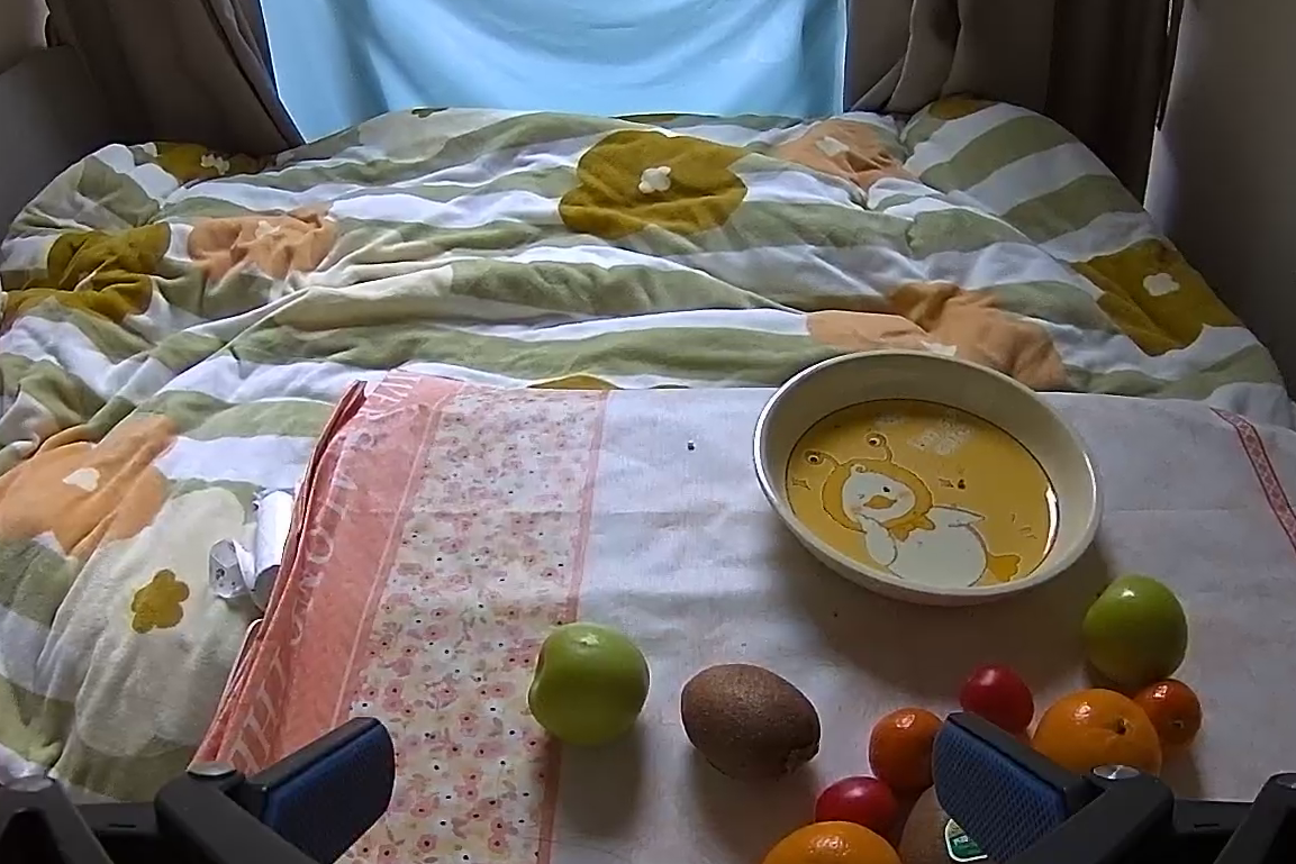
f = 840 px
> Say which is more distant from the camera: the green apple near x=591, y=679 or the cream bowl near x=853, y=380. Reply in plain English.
Comparing the cream bowl near x=853, y=380 and the green apple near x=591, y=679, the more distant object is the cream bowl.
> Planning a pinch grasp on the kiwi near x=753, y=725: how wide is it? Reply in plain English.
Width-wise, the kiwi near x=753, y=725 comes in at 5.7 cm.
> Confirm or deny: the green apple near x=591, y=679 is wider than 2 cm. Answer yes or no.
yes
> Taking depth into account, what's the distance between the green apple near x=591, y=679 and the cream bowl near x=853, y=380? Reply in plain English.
Measured point to point, the green apple near x=591, y=679 and the cream bowl near x=853, y=380 are 27.2 cm apart.
